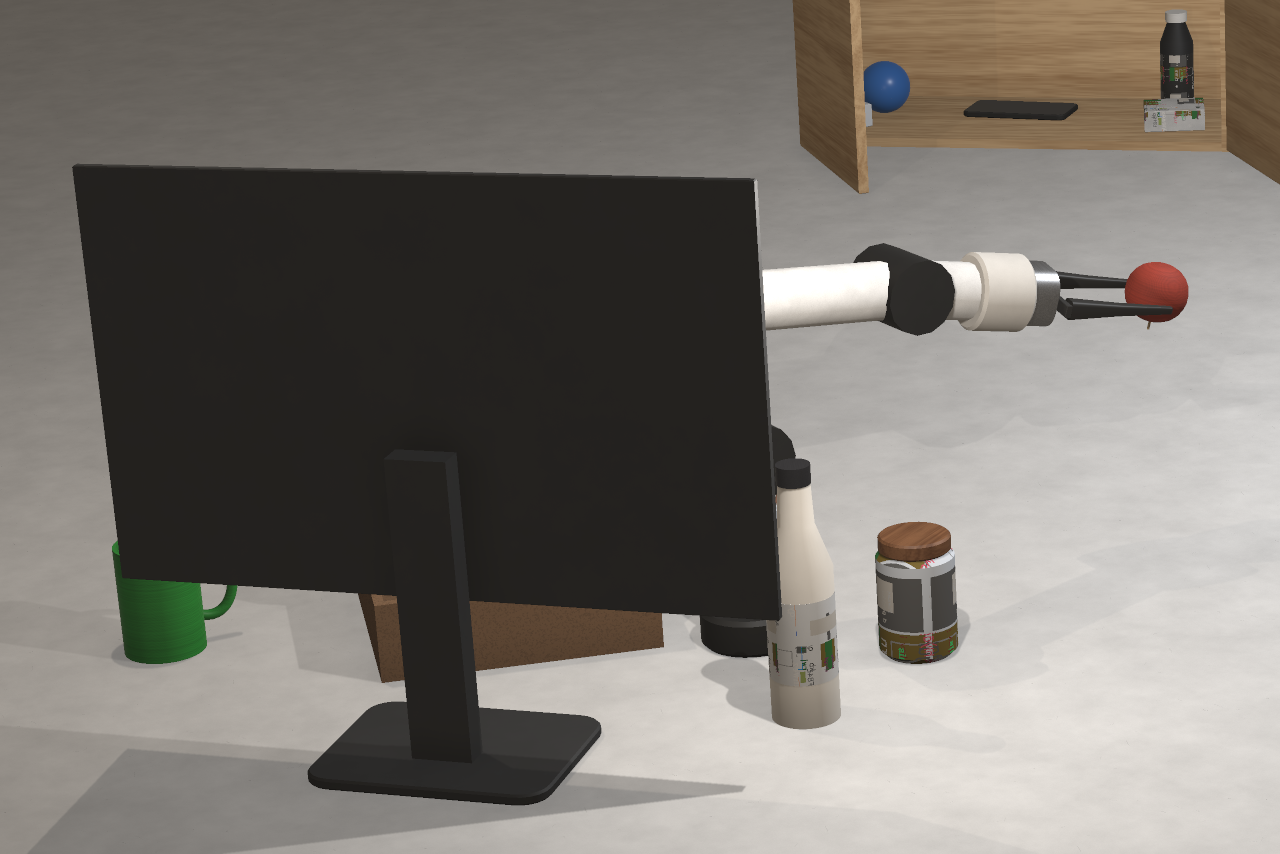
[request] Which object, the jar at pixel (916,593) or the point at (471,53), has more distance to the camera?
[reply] point at (471,53)
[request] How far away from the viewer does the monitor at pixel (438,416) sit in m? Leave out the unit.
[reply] 2.88
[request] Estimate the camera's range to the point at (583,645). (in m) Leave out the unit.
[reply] 3.18
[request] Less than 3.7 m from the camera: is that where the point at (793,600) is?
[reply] yes
